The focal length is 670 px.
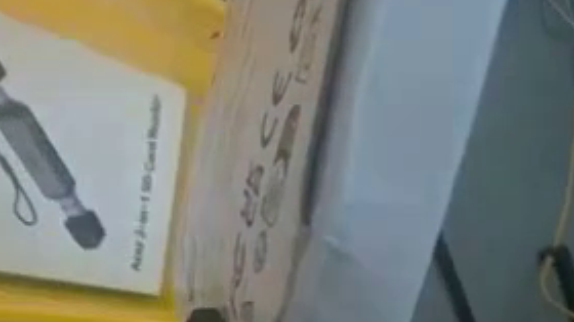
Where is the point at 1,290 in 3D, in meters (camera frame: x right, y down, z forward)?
(-0.082, 0.036, 0.180)

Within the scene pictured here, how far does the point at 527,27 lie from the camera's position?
2622 mm

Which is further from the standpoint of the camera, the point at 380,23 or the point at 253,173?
the point at 253,173

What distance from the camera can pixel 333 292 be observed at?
6.5 cm

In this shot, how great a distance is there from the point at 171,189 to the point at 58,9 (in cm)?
7.6

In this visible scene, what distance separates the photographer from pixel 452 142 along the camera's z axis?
0.214ft

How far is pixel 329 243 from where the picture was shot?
0.213 ft

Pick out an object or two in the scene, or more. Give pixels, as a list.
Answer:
- small yellow basket (9, 294)

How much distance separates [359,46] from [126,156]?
0.19 m

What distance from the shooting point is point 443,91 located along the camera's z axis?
0.212 feet

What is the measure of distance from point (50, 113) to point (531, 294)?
8.060 ft

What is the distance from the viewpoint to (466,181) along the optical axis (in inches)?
86.67

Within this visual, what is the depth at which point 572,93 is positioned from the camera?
2.85 meters

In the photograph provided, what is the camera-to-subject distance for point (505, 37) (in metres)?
2.48

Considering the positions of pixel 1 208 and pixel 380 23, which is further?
pixel 1 208

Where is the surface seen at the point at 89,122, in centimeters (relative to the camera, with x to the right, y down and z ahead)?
(-6.9, -1.4, 22.9)

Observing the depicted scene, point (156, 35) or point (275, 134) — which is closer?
point (275, 134)

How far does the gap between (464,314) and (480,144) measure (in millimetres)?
554
